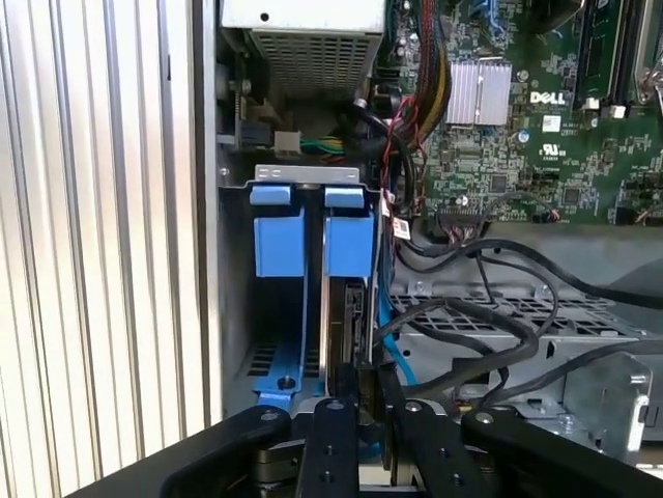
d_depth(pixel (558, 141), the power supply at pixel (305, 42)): 13.9 centimetres.
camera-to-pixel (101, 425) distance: 35.2 centimetres.
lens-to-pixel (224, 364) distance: 18.6 centimetres.
